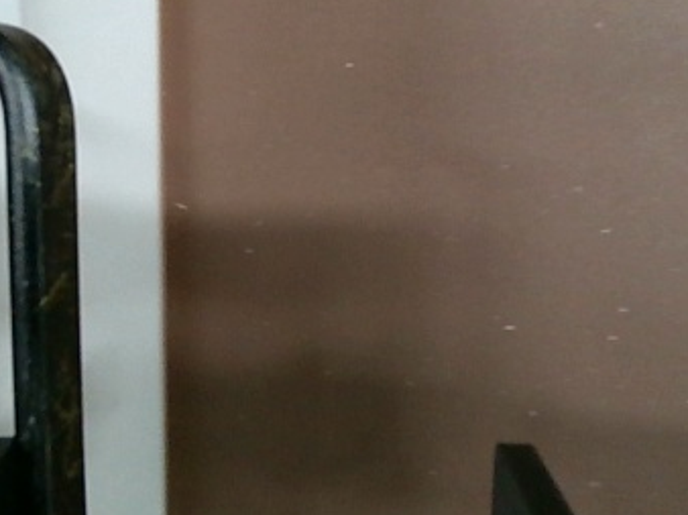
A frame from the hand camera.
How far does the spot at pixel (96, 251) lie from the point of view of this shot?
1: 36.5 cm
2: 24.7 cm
2
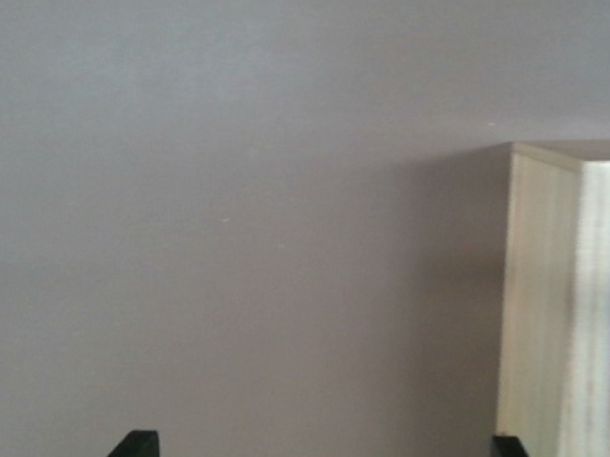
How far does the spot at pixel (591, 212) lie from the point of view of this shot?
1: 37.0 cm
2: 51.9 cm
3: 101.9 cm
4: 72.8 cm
1
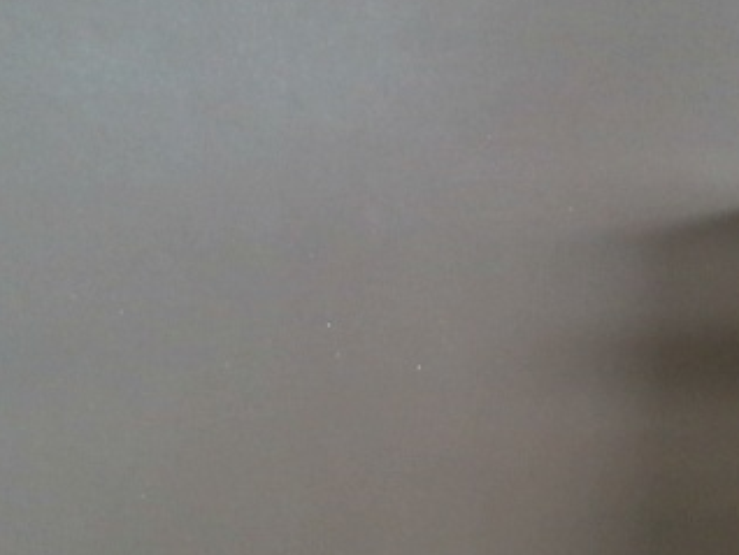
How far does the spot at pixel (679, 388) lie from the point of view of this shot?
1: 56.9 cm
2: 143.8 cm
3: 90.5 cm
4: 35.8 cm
1
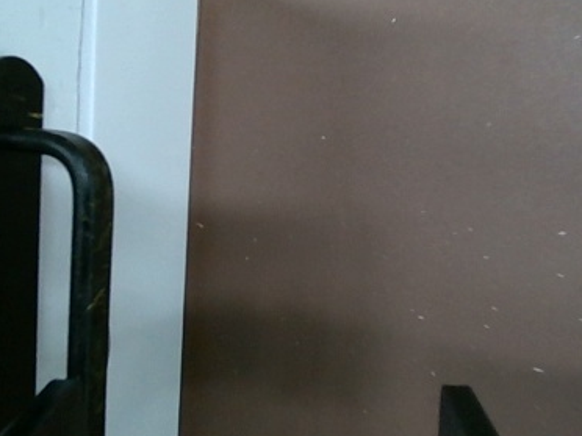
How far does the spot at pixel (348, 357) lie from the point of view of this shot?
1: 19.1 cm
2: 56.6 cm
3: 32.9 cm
3
